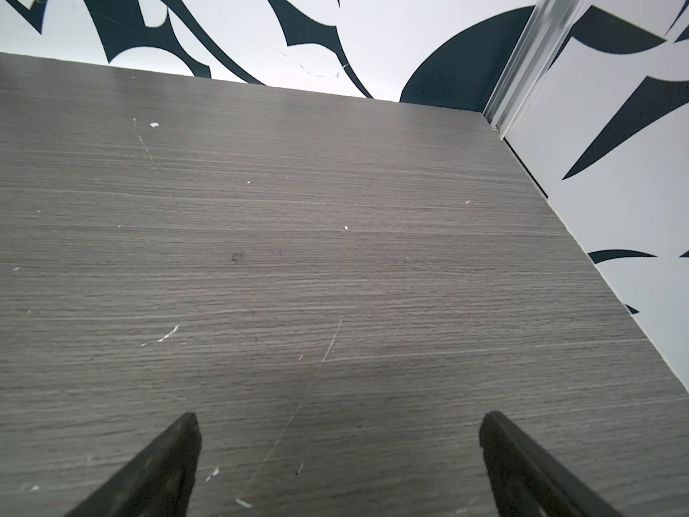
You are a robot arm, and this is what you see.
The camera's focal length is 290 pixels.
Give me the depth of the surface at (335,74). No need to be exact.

The surface at (335,74) has a depth from the camera of 39 centimetres.

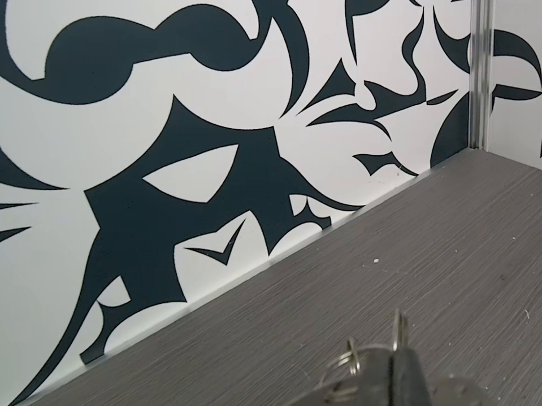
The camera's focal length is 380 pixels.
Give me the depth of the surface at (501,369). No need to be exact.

The surface at (501,369) has a depth from the camera of 36 centimetres.

